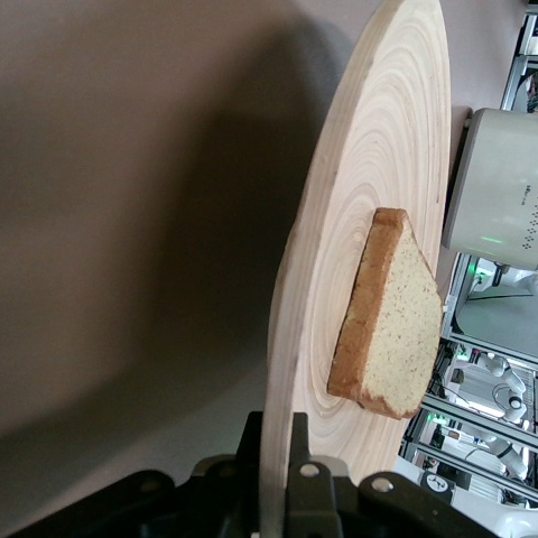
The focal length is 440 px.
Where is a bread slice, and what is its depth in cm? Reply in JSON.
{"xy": [387, 344], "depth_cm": 22.6}
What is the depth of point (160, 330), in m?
0.170
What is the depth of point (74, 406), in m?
0.142
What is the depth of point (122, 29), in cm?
12.2
